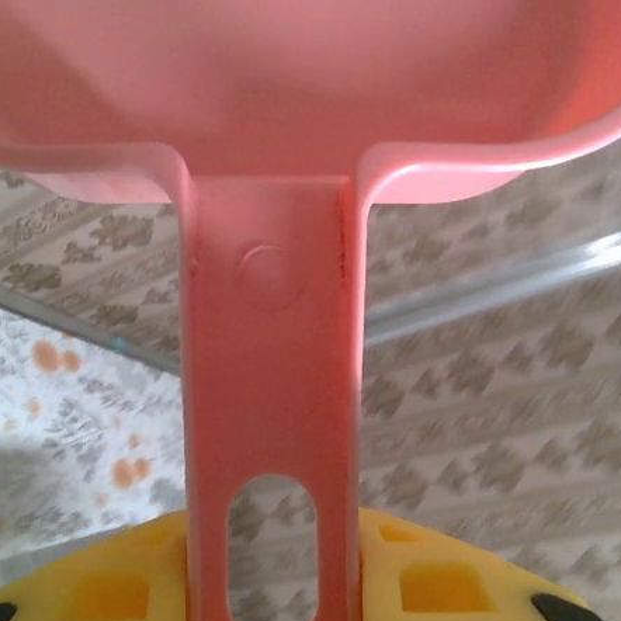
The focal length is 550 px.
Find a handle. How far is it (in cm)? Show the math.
Location: (274, 249)
Edges: (186, 426), (356, 426)
Apparent span = 356 - 186 = 170 px
Actual span ≈ 2.3 cm
Depth = focal length · actual span / apparent span = 550 · 2.3 / 170 = 7.4 cm
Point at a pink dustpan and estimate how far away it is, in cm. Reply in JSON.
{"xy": [277, 115], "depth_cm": 11.0}
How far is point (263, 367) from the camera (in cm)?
7.6
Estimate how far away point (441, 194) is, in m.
0.089
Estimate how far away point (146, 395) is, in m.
0.806
